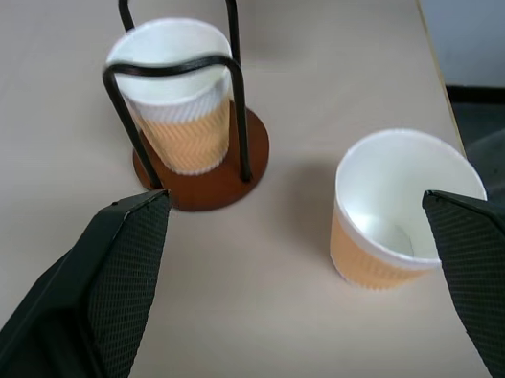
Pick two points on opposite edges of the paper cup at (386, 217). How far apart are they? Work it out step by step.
Actual size ≈ 9.6 cm
Endpoints: (344, 277), (441, 140)
Size in pixels = √((441 − 344)² + (277 − 140)²) = 168 px
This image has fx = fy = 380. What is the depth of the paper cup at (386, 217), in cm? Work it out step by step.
Distance from the camera = focal length × actual size / size in pixels = 380 × 9.6 / 168 = 21.7 cm
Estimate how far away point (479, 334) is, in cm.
7.9
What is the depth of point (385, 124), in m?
0.307
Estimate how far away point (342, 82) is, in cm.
33.2
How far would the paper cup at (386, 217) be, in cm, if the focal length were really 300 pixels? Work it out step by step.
Distance from the camera = focal length × actual size / size in pixels = 300 × 9.6 / 168 = 17.1 cm
